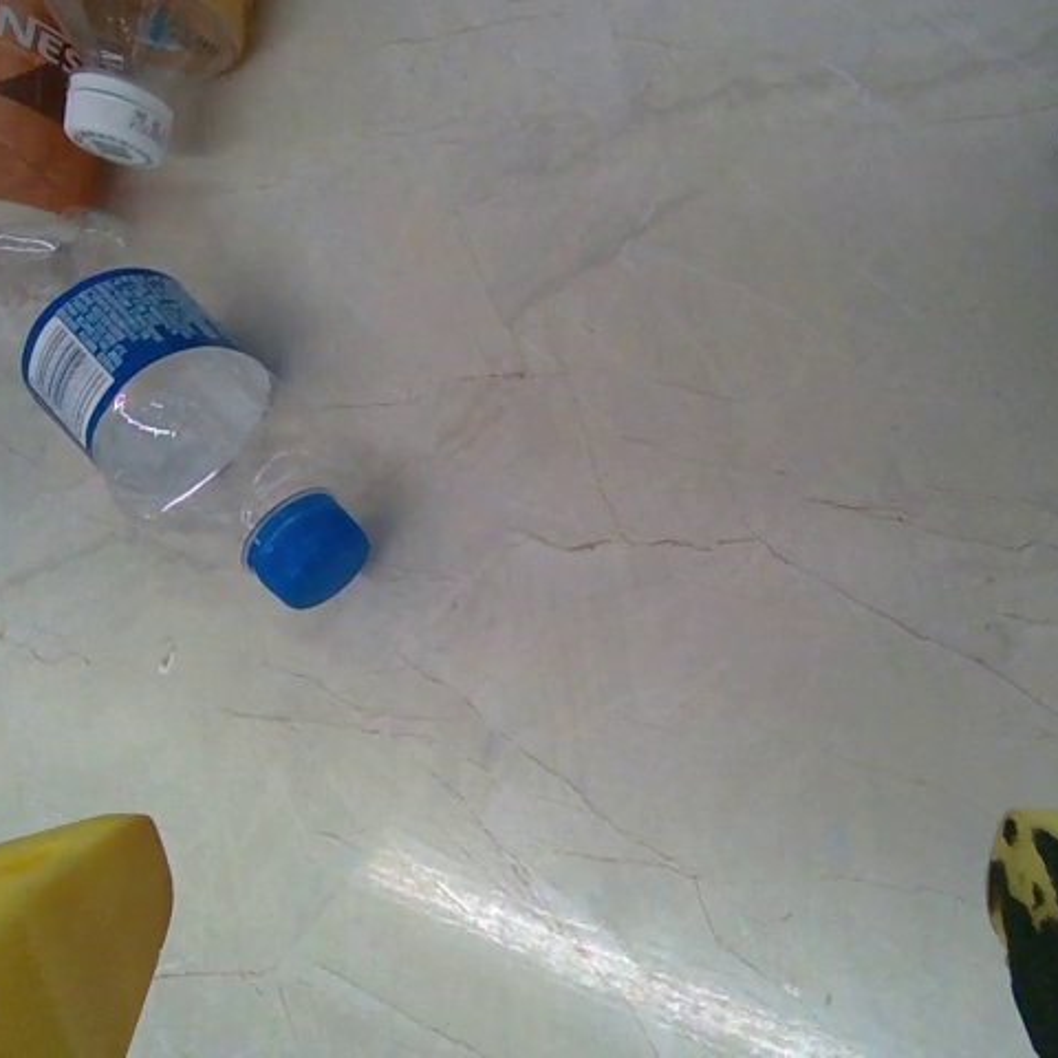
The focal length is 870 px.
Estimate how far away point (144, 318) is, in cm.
24.8
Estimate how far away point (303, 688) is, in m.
0.271
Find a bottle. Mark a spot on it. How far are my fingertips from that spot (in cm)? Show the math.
Where the fingertips would meet: at (576, 858), depth: about 9.3 cm
Bottle: at (120, 353), depth: about 24.1 cm
Ahead = object depth - fingertip depth = 24.1 - 9.3 = 14.8 cm
Right of the fingertips: about -12.6 cm
Down from the fingertips: about -8.5 cm
Straight-line distance = sqrt(ahead^2 + right^2 + down^2) = sqrt(14.8^2 + (-12.6)^2 + (-8.5)^2) = 21.2 cm
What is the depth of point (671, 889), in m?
0.219
